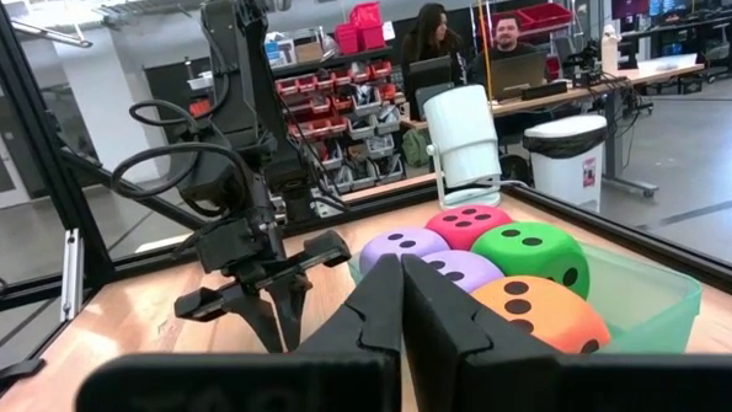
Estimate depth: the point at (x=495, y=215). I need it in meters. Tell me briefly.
0.421 m.

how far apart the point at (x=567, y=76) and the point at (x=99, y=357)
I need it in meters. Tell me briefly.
Straight line: 2.996 m.

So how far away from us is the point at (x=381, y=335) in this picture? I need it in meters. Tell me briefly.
0.063 m, roughly.

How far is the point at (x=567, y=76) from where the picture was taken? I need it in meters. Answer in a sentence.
Its depth is about 2.712 m.

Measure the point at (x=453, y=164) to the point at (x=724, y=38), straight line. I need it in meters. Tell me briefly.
5.861 m or so.

